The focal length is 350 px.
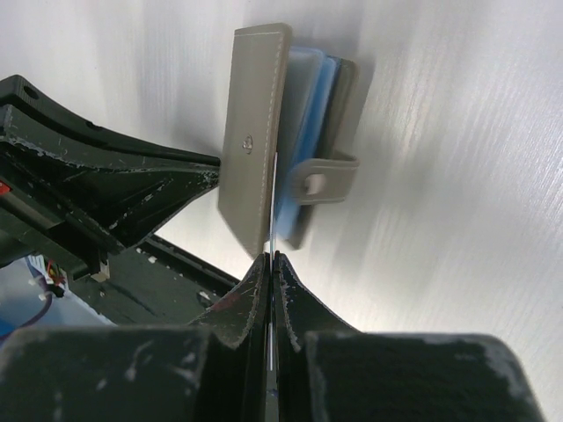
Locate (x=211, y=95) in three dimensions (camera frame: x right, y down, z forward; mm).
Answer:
(-45, -77, 224)

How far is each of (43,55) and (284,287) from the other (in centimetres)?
33.9

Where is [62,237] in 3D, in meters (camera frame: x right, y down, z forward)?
(-0.118, 0.013, 0.183)

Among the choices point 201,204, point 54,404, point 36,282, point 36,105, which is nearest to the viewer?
point 54,404

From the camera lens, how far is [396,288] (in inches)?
7.76

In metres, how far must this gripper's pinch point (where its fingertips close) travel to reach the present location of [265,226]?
0.02

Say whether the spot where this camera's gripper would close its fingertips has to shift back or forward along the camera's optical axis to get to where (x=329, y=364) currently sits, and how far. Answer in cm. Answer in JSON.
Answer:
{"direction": "back", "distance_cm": 11.7}

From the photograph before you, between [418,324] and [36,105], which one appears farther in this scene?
[418,324]

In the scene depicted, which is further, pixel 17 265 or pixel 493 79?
pixel 17 265

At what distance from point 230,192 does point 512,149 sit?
135mm

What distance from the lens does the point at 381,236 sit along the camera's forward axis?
0.630ft

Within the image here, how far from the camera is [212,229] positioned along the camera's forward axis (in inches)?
10.35

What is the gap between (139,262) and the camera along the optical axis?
32.5 cm

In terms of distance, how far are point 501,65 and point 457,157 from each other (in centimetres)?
4.1

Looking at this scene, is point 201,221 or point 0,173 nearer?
point 0,173

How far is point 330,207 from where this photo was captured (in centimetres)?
20.3

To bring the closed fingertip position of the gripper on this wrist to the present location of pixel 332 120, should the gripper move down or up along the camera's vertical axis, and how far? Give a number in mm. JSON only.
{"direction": "up", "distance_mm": 63}

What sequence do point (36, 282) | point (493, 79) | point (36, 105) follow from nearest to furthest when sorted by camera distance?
point (493, 79) < point (36, 105) < point (36, 282)

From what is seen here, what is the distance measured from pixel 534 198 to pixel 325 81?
10.4 centimetres

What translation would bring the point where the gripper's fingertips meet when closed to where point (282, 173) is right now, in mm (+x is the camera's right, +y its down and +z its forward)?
(4, -38, 5)

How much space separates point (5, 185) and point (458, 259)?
214mm

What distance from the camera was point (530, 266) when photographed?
0.518ft

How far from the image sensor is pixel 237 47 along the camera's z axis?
16.9 cm

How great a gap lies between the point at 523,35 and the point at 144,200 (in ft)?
0.67

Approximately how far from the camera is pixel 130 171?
18.9 centimetres

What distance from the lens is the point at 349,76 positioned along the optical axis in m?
0.16

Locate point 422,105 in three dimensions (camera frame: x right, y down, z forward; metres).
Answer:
(0.066, -0.051, 0.161)
